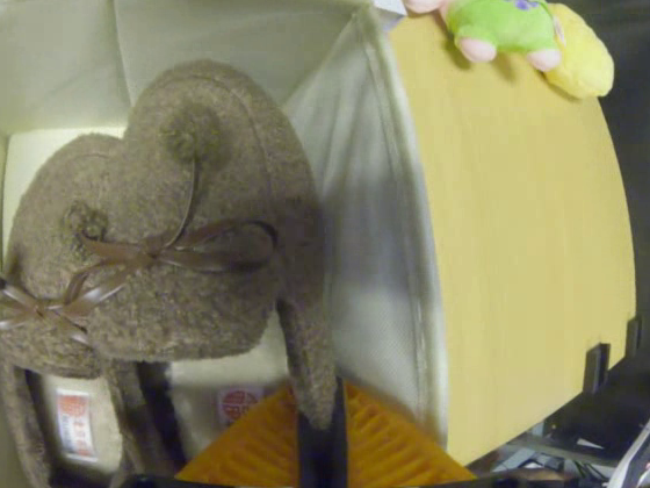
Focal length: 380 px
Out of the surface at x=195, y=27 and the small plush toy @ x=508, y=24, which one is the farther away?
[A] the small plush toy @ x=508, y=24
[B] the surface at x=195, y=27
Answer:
A
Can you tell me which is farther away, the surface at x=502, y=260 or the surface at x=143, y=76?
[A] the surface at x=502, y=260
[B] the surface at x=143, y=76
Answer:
A
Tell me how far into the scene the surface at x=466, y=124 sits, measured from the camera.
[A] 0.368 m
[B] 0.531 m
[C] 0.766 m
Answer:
A
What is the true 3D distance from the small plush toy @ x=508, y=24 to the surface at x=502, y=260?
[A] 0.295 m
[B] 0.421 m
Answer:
A
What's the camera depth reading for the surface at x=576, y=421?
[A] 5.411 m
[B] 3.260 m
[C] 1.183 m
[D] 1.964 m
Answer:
C
